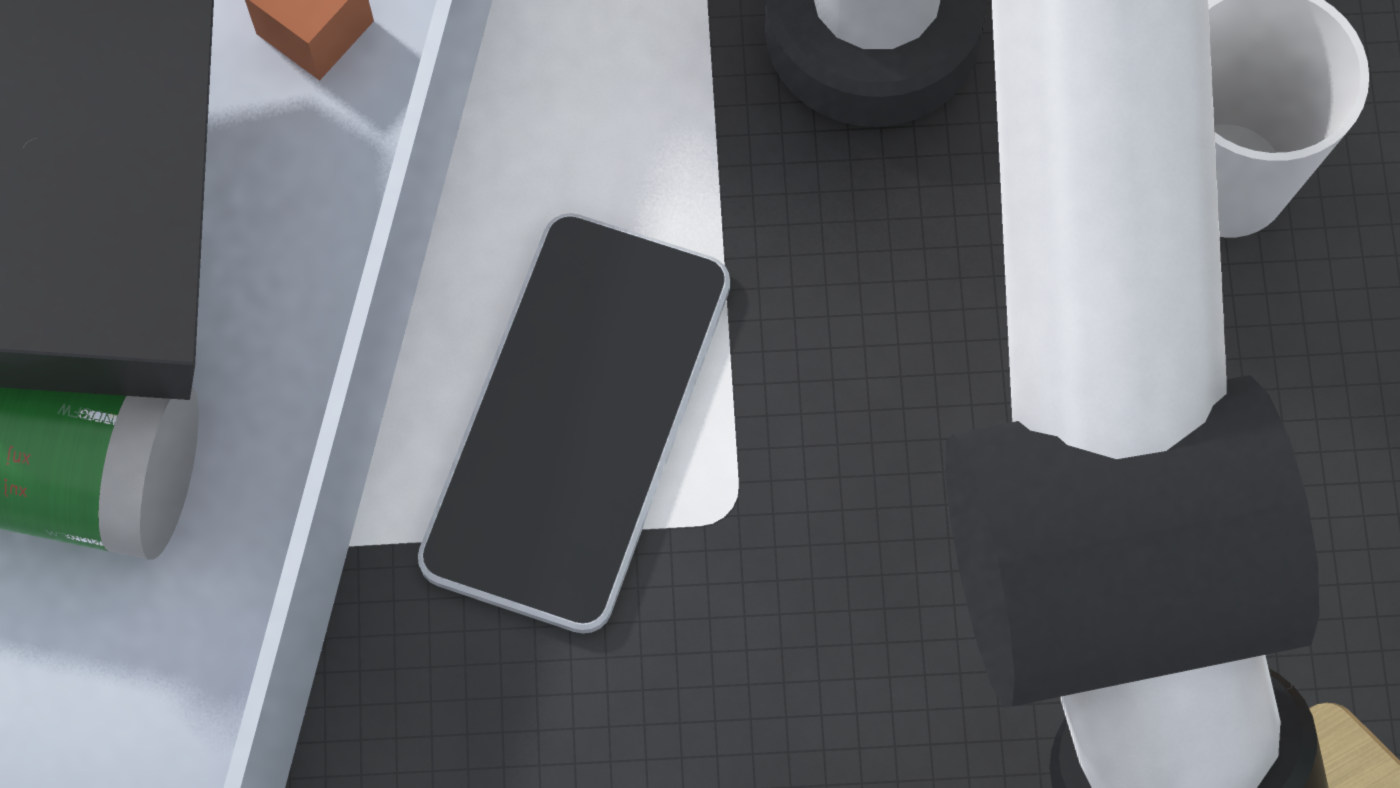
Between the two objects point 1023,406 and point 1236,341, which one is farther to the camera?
point 1236,341

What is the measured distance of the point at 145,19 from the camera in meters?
1.04

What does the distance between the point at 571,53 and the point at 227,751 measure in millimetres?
301

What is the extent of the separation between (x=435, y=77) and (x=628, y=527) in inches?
7.00

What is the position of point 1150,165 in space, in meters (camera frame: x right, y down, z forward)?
(0.099, -0.050, 0.634)

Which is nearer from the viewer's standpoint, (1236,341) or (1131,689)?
(1131,689)

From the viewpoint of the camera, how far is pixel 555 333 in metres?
1.08

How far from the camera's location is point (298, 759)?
1.03 meters

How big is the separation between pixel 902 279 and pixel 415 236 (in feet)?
0.60

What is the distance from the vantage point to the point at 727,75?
112.1cm

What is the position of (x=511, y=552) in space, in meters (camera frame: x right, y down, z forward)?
(-0.068, 0.058, 1.049)

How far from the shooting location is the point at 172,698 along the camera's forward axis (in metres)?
1.04

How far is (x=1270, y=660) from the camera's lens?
1.04 metres

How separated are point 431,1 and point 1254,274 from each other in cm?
33.5

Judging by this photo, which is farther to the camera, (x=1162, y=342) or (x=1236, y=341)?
(x=1236, y=341)

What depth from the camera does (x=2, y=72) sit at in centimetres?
101.7

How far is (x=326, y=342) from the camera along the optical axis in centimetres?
108.2
